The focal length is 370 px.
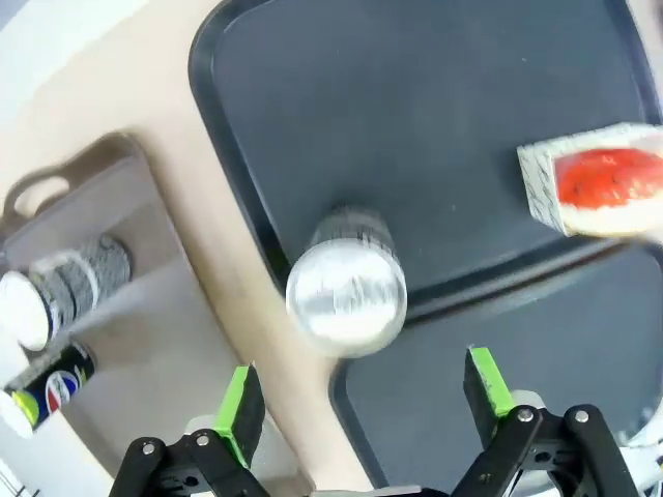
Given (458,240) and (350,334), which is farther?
(458,240)

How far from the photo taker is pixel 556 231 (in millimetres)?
257

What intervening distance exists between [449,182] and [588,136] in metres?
0.118

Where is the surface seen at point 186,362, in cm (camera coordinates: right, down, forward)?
(-14.0, 8.8, 31.9)

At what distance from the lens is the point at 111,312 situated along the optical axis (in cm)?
30.8

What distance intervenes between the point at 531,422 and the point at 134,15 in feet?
1.164

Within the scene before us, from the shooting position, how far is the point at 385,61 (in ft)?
0.741

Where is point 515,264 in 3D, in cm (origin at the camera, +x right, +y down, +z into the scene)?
(13.6, -0.3, 26.8)

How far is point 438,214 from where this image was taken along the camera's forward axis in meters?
0.260

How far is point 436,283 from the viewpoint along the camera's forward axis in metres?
0.277

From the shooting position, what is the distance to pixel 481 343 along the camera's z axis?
0.293m

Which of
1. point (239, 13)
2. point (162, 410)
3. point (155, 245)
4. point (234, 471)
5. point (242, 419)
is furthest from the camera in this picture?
point (162, 410)

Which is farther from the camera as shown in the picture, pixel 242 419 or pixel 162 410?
pixel 162 410

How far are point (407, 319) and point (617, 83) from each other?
0.860 feet

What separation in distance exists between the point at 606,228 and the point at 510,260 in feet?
0.328

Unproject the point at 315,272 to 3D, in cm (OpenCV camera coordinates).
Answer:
(-1.0, 0.2, 16.1)

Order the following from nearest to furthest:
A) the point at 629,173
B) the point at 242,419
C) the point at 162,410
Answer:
1. the point at 242,419
2. the point at 629,173
3. the point at 162,410

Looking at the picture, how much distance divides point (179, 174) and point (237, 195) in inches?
2.11

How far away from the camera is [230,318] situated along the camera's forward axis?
0.988ft

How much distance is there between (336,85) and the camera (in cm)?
23.4

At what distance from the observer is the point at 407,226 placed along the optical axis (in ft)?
0.867

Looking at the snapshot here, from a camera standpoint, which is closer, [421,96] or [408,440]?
[421,96]

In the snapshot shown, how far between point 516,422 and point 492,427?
1.2cm
